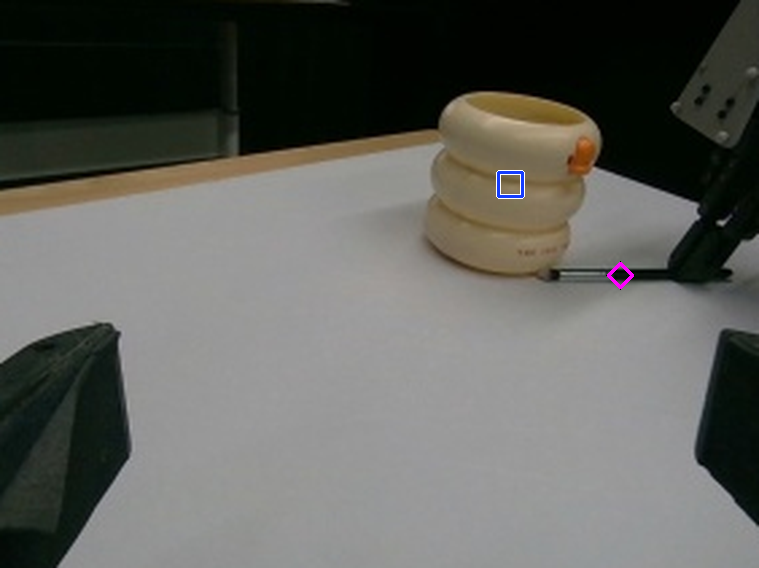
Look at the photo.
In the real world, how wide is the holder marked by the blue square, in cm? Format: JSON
{"estimate_cm": 9.6}
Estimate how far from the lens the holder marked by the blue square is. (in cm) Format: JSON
{"estimate_cm": 35.2}
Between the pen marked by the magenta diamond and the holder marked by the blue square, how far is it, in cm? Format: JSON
{"estimate_cm": 11.7}
